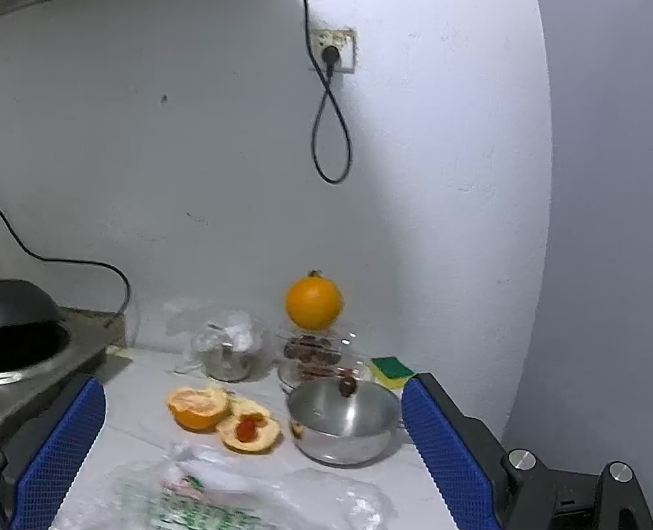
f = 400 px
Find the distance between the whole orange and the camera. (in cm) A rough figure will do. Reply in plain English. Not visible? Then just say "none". Depth: 63cm.
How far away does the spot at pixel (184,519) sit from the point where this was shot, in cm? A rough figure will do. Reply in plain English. That's 36cm.
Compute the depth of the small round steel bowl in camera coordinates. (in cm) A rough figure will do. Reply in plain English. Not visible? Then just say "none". The small round steel bowl sits about 53cm away.
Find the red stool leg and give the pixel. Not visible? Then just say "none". none
